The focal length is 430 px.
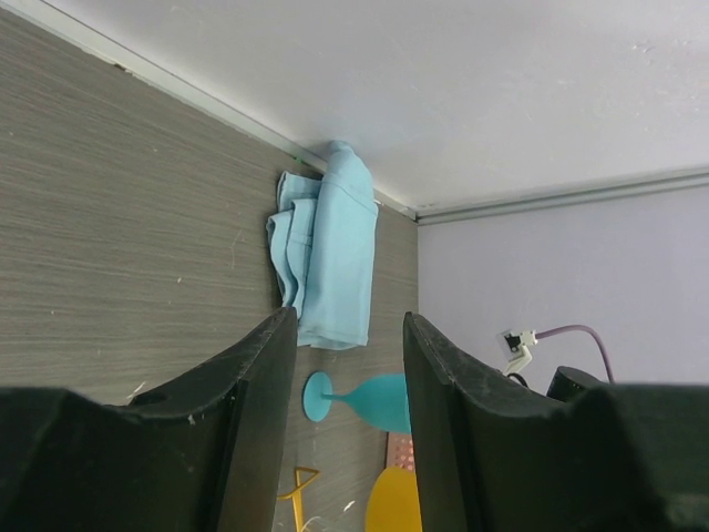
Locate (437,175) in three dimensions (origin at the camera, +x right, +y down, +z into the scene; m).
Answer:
(0.161, -0.180, 0.846)

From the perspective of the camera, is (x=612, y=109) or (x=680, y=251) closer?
(x=612, y=109)

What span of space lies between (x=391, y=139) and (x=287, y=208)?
207 millimetres

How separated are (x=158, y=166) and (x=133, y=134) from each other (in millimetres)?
41

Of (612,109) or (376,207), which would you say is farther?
(376,207)

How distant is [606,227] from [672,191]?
130 millimetres

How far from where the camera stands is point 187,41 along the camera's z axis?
465 millimetres

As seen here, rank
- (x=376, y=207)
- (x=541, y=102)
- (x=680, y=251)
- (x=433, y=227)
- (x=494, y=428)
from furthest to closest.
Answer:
(x=433, y=227)
(x=680, y=251)
(x=376, y=207)
(x=541, y=102)
(x=494, y=428)

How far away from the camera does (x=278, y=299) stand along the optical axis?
24.52 inches

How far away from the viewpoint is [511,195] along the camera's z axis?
3.156 feet

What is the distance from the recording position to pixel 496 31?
448 millimetres

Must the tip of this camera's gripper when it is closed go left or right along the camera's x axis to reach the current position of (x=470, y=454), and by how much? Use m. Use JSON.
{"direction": "right", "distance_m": 0.019}

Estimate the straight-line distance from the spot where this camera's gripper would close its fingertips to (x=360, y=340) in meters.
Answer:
0.57

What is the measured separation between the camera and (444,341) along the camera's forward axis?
4.35 inches

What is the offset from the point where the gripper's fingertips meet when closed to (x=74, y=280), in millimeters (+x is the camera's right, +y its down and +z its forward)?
(-257, -5, 248)

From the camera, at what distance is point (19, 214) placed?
36.5 centimetres

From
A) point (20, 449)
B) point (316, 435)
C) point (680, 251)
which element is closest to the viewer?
point (20, 449)

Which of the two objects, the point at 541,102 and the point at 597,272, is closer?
the point at 541,102

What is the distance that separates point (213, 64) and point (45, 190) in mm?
236

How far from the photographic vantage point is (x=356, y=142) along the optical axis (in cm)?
70.9

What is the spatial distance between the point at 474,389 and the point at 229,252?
1.675ft

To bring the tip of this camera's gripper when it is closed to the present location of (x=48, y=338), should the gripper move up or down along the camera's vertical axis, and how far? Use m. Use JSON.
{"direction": "down", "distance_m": 0.045}

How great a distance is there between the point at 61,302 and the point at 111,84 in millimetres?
225

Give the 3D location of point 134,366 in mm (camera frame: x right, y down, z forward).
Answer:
(-224, 100, 438)

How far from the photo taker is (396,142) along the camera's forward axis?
0.70 meters

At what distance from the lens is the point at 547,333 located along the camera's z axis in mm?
912

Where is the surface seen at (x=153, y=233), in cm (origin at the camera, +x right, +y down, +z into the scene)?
(-21.8, -3.8, 46.8)
